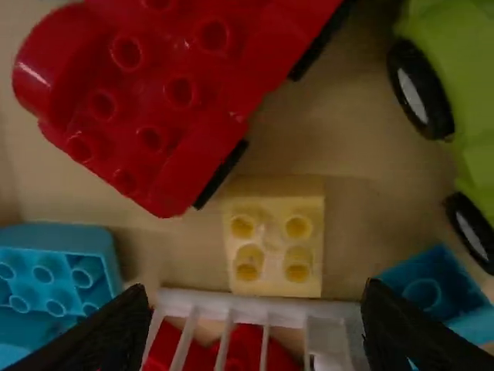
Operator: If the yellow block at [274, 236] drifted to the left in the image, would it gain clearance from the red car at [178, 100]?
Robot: no
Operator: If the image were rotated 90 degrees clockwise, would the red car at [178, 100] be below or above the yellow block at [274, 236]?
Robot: above
